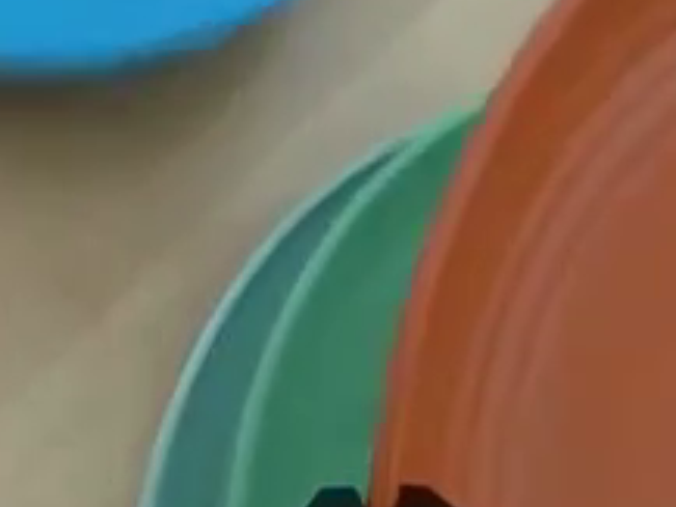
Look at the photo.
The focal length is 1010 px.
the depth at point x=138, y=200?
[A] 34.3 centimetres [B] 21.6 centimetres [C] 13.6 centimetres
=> B
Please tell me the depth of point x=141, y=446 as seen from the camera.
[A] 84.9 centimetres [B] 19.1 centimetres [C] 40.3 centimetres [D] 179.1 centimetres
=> B
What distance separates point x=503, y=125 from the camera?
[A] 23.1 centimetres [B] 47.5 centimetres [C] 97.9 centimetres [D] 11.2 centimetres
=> D
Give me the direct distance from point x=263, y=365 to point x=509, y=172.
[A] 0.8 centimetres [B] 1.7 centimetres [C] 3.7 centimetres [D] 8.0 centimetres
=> D
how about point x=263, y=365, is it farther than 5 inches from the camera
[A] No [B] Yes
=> B
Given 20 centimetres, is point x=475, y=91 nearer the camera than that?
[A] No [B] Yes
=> A
